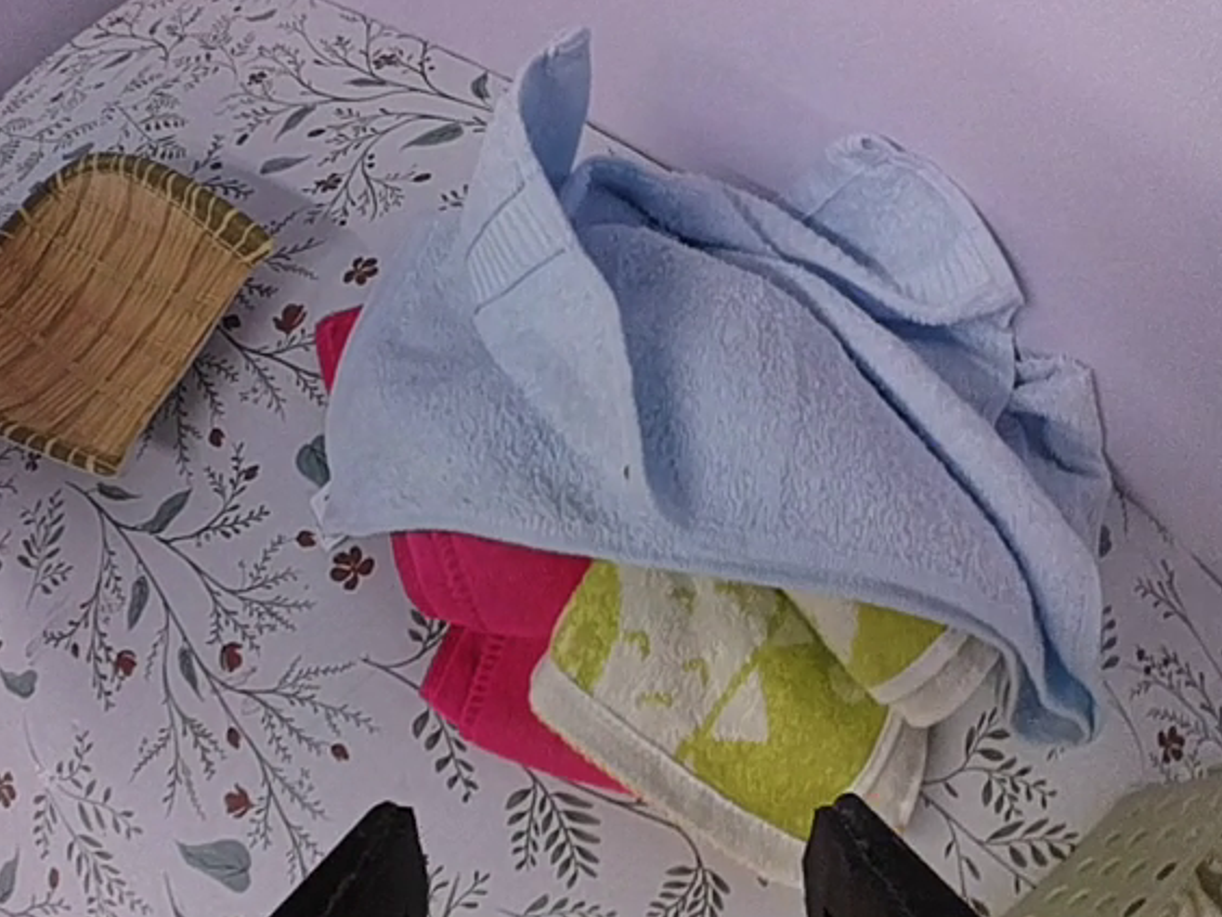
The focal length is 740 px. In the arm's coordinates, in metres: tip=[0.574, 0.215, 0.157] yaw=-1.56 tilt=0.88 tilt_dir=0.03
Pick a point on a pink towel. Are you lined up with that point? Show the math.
Pink towel: at (477, 616)
Going straight down, the gripper lands at: (626, 808)
Offset right in the image ~ -0.040 m
Offset up in the image ~ 0.055 m
Image right, in the arm's axes = (cos(yaw), sin(yaw)) = (cos(-1.56), sin(-1.56)) = (0.011, -1.000)
Image up, in the arm's axes = (-sin(yaw), cos(yaw)) = (1.000, 0.011)
Move = offset right * image right + offset up * image up = -0.040 * (0.011, -1.000) + 0.055 * (1.000, 0.011) = (0.055, 0.041) m
New position = tip + move = (0.574, 0.215) + (0.055, 0.041) = (0.629, 0.256) m
Distance to move = sqrt(0.055**2 + 0.041**2) = 0.069 m
Lined up (within 0.02 m)? 0.069 >= 0.02, so no
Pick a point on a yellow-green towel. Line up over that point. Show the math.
Yellow-green towel: at (733, 703)
Going straight down, the gripper lands at: (626, 808)
Offset right in the image ~ 0.031 m
Offset up in the image ~ 0.031 m
Image right, in the arm's axes = (cos(yaw), sin(yaw)) = (cos(-1.56), sin(-1.56)) = (0.011, -1.000)
Image up, in the arm's axes = (-sin(yaw), cos(yaw)) = (1.000, 0.011)
Move = offset right * image right + offset up * image up = 0.031 * (0.011, -1.000) + 0.031 * (1.000, 0.011) = (0.031, -0.031) m
New position = tip + move = (0.574, 0.215) + (0.031, -0.031) = (0.605, 0.184) m
Distance to move = sqrt(0.031**2 + (-0.031)**2) = 0.044 m
Lined up before the move (within 0.02 m)? 0.044 >= 0.02, so no
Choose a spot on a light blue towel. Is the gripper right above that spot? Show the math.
Light blue towel: at (711, 378)
Going straight down, the gripper lands at: (626, 808)
Offset right in the image ~ 0.027 m
Offset up in the image ~ 0.111 m
Image right, in the arm's axes = (cos(yaw), sin(yaw)) = (cos(-1.56), sin(-1.56)) = (0.011, -1.000)
Image up, in the arm's axes = (-sin(yaw), cos(yaw)) = (1.000, 0.011)
Move = offset right * image right + offset up * image up = 0.027 * (0.011, -1.000) + 0.111 * (1.000, 0.011) = (0.111, -0.026) m
New position = tip + move = (0.574, 0.215) + (0.111, -0.026) = (0.685, 0.189) m
Distance to move = sqrt(0.111**2 + (-0.026)**2) = 0.114 m
Lined up (within 0.02 m)? 0.114 >= 0.02, so no
